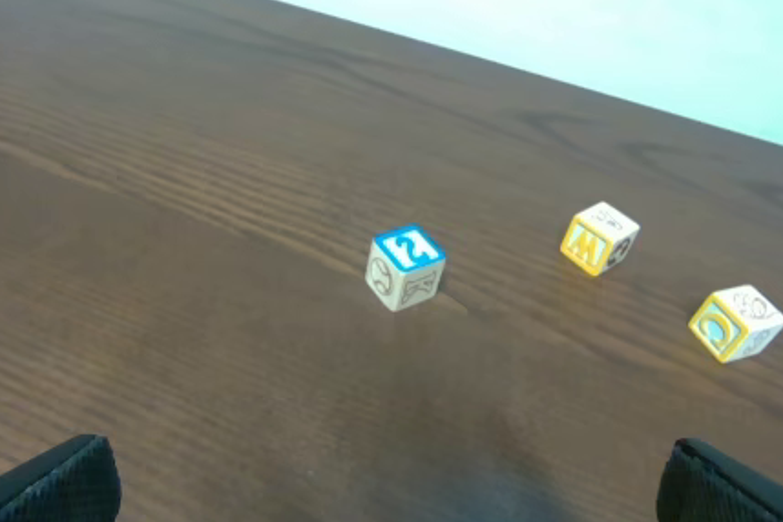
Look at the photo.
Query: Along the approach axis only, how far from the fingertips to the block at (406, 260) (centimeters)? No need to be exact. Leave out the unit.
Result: 20
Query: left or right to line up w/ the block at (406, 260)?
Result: right
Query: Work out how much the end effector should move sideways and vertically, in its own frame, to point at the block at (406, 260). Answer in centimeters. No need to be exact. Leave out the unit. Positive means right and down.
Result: (1, 6)
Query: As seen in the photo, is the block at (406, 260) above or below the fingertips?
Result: above
